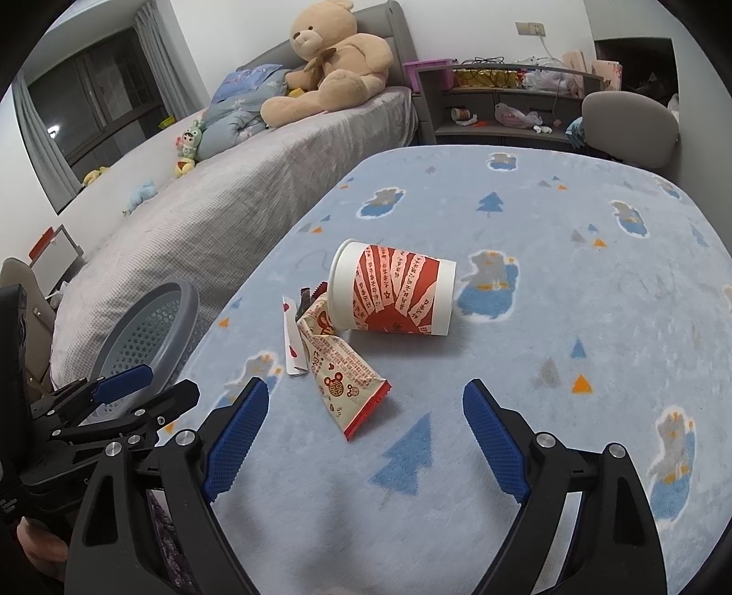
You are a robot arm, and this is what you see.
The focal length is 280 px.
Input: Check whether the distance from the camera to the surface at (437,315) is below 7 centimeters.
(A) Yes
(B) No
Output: (B) No
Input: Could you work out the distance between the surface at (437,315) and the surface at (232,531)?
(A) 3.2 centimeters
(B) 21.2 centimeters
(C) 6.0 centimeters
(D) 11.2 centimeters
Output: (B) 21.2 centimeters
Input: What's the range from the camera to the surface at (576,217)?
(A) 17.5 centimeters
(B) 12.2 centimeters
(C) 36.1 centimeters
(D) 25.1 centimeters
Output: (D) 25.1 centimeters
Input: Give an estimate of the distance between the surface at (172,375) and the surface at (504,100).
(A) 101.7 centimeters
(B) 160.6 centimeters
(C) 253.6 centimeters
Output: (B) 160.6 centimeters
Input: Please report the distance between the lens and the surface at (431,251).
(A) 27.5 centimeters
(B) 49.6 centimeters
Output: (A) 27.5 centimeters
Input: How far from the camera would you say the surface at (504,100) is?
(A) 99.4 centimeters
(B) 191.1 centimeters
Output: (A) 99.4 centimeters
